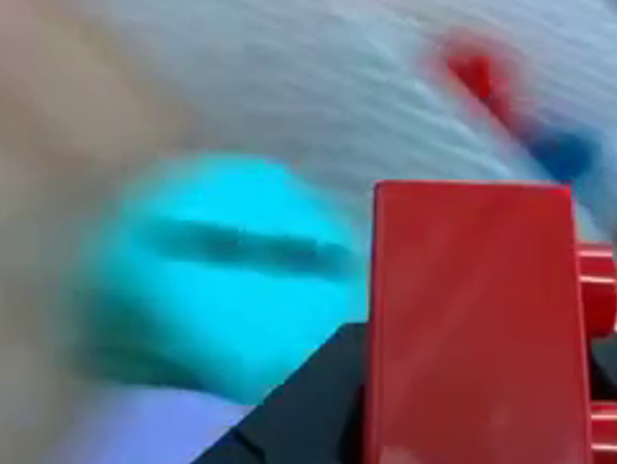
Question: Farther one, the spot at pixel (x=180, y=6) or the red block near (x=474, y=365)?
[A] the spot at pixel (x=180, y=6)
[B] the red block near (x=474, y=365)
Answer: A

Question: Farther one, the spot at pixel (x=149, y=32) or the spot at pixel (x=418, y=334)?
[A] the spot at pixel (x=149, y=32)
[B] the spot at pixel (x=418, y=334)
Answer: A

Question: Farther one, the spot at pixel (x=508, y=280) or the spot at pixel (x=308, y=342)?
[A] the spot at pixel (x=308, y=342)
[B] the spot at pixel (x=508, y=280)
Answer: A

